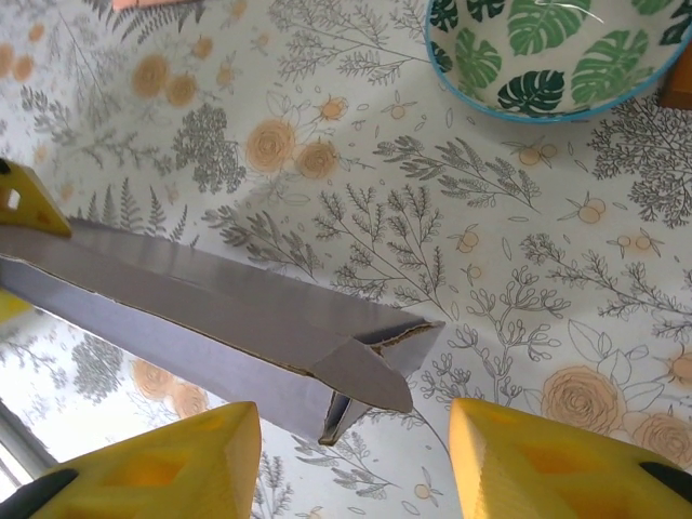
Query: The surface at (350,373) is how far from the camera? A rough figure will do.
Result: Roughly 12 cm from the viewpoint.
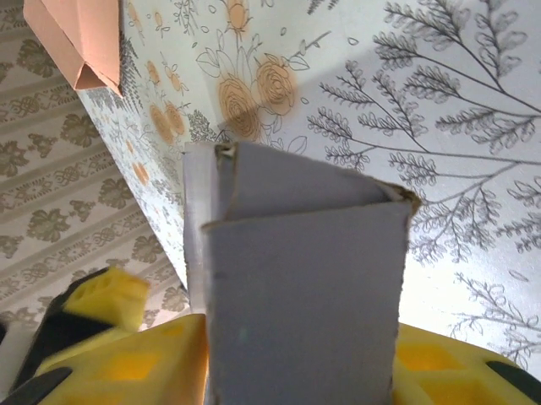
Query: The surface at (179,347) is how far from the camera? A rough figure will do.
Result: Roughly 7 cm from the viewpoint.
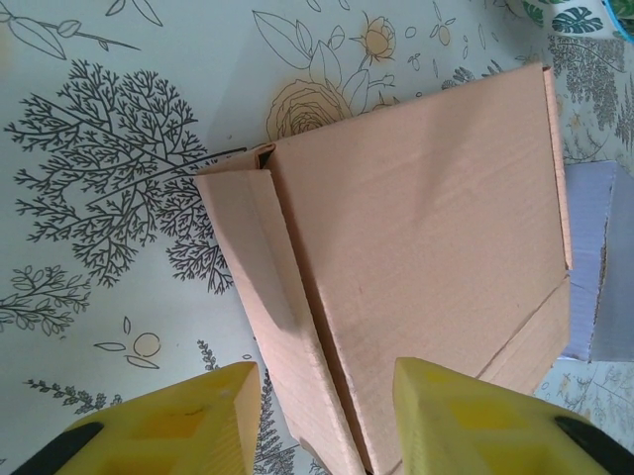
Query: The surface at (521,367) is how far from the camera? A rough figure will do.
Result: Roughly 16 cm from the viewpoint.
